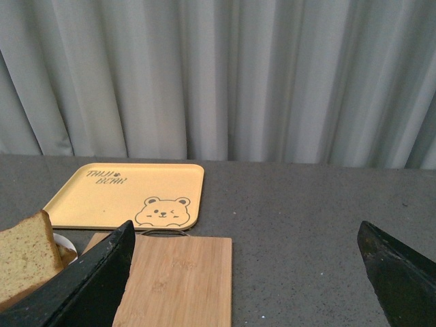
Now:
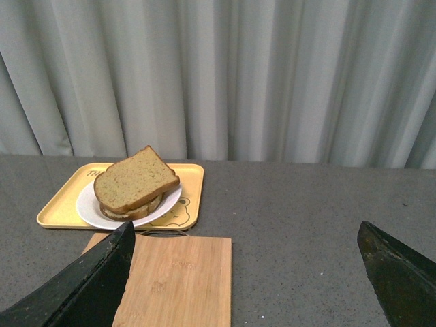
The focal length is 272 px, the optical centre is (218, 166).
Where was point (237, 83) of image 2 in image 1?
[237, 83]
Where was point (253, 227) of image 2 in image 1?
[254, 227]
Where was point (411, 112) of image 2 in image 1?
[411, 112]
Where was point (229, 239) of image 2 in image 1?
[230, 239]
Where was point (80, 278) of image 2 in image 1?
on the gripper
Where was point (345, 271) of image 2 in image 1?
[345, 271]
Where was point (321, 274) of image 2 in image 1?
[322, 274]
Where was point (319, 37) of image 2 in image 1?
[320, 38]
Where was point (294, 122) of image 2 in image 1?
[294, 122]
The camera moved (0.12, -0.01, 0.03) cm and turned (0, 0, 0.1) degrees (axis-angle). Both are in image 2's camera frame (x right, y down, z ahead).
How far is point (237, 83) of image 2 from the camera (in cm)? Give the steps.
In image 1: (237, 83)
Lens distortion: small
With the camera's turn undone = (237, 83) rotated by (0, 0, -0.1) degrees = (237, 83)
Parallax in x = 237 - 237 = 0 px, too small to triangulate
Estimated depth ~ 66.9 cm
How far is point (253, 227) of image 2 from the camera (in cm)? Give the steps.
In image 1: (254, 227)
Lens distortion: small
With the camera's turn undone = (254, 227) rotated by (0, 0, -0.1) degrees = (254, 227)
Parallax in x = 254 - 253 = 1 px, too small to triangulate
Estimated depth ~ 50.7 cm
